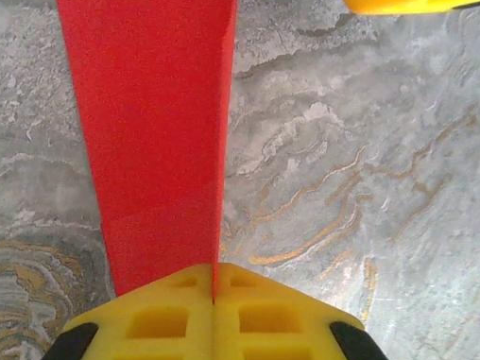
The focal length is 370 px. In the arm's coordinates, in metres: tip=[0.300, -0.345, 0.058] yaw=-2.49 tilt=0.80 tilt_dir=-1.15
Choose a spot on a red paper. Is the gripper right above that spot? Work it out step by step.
Red paper: at (147, 12)
Where the gripper would land: (184, 282)
Gap right in the picture ≈ -0.019 m
Gap up in the picture ≈ 0.104 m
Picture right, in the arm's axes = (cos(yaw), sin(yaw)) = (cos(-2.49), sin(-2.49)) = (-0.795, -0.606)
Picture up, in the arm's axes = (-sin(yaw), cos(yaw)) = (0.606, -0.795)
Move = gap right × picture right + gap up × picture up = -0.019 × (-0.795, -0.606) + 0.104 × (0.606, -0.795) = (0.078, -0.071) m
Target = tip + move = (0.300, -0.345) + (0.078, -0.071) = (0.378, -0.416) m
Distance to move = √(0.078² + (-0.071)²) = 0.105 m
Lined up (within 0.02 m)? 0.105 ≥ 0.02, so no
